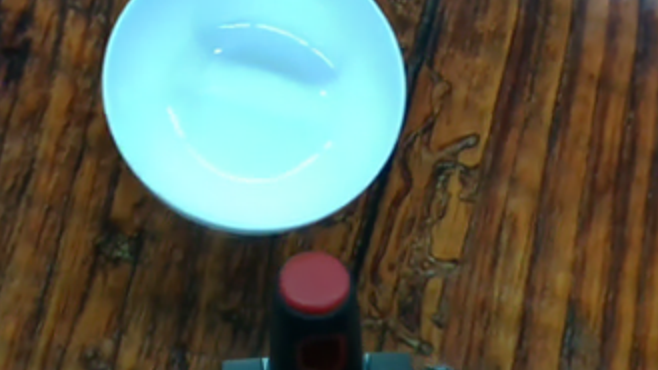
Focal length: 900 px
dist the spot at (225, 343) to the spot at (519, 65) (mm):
248
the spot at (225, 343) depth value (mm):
508
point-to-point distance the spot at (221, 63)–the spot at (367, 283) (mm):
153
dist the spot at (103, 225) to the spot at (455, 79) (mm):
228
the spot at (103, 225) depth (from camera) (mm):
509
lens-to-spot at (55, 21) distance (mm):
524
